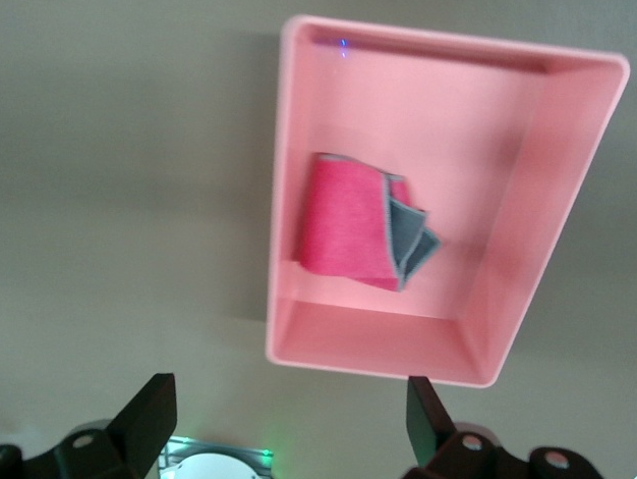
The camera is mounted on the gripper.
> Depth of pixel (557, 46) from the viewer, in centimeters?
35.4
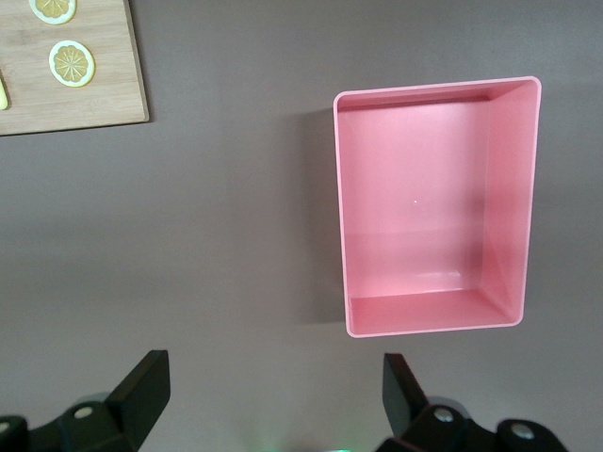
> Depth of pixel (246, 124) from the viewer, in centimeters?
52.8
